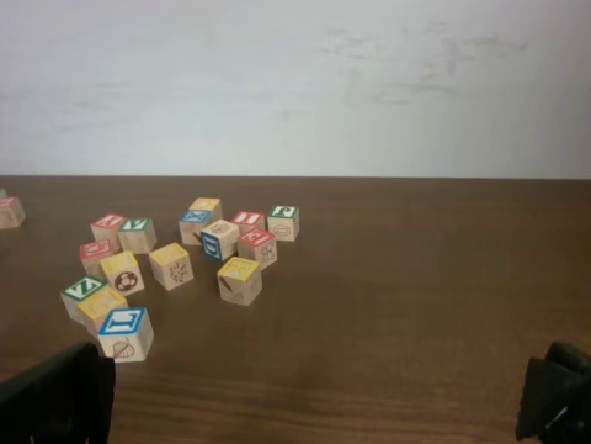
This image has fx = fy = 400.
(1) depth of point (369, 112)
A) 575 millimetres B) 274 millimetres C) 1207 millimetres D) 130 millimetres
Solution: A
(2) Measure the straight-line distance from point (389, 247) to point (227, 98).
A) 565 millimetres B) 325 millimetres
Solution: B
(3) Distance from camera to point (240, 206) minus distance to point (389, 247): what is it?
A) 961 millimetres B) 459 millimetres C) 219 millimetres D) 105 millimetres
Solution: D
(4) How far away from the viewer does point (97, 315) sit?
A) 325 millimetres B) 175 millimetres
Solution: A
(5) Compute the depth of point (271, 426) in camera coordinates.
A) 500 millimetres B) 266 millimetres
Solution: B
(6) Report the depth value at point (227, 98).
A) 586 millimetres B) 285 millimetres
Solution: A
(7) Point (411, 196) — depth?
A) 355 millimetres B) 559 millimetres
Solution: B
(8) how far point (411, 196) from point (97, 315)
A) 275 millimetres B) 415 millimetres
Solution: B
